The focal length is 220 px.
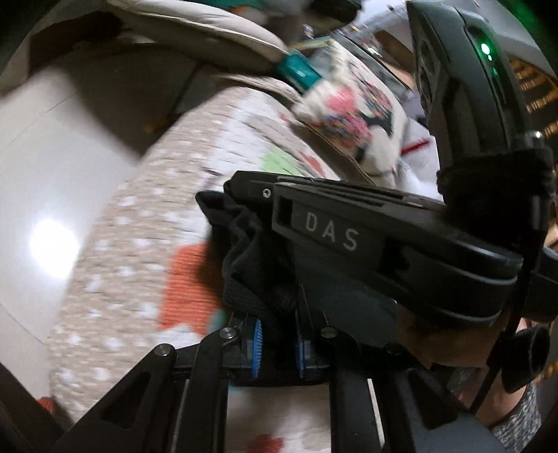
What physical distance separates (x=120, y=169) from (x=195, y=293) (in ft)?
1.683

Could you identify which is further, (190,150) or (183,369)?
(190,150)

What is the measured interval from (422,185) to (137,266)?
80.3 centimetres

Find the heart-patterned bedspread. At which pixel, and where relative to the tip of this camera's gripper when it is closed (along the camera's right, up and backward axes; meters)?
(139,244), offset (-0.122, 0.026, -0.030)

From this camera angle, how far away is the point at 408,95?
649 millimetres

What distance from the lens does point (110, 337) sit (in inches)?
4.39

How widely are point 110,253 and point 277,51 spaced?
0.521m

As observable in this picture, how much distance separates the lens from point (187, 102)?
537 mm

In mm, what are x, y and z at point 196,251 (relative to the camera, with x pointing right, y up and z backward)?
(-74, -15, -185)

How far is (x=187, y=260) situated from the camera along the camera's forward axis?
0.176 m

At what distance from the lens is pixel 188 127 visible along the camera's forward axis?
27.2 cm

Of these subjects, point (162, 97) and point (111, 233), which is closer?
point (111, 233)

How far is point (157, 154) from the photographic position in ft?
0.759

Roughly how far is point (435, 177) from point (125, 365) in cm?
85.7

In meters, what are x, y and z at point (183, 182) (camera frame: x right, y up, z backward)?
(-0.102, 0.057, -0.211)

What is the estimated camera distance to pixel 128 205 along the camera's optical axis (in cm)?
17.8

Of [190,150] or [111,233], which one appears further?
[190,150]

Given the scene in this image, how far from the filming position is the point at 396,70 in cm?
63.3
